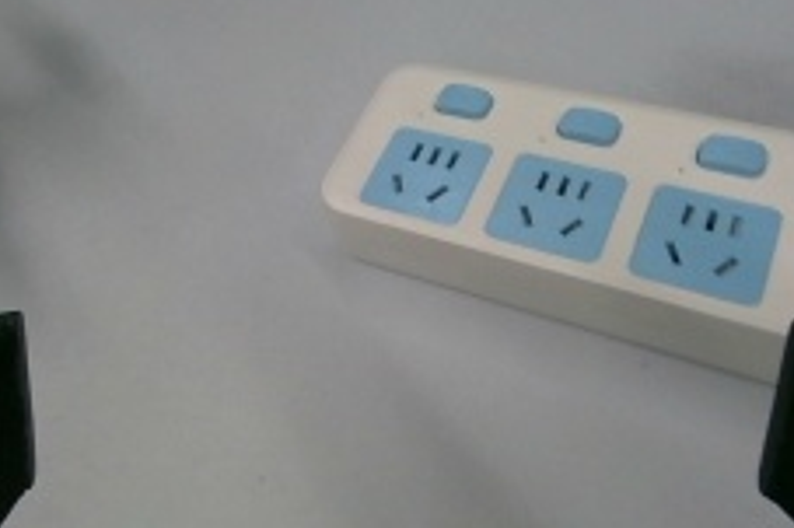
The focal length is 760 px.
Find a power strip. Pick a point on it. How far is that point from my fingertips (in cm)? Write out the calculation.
Where the fingertips would meet: at (377, 323), depth ≈ 11.2 cm
Power strip: at (676, 229), depth ≈ 21.4 cm
Ahead = object depth − fingertip depth = 21.4 − 11.2 = 10.2 cm
Right of the fingertips ≈ 9.3 cm
Down from the fingertips ≈ -2.1 cm
Distance = √(ahead² + right² + down²) = √(10.2² + 9.3² + (-2.1)²) = 14.0 cm
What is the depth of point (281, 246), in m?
0.280
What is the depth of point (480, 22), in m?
0.320
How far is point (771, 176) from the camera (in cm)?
21.7
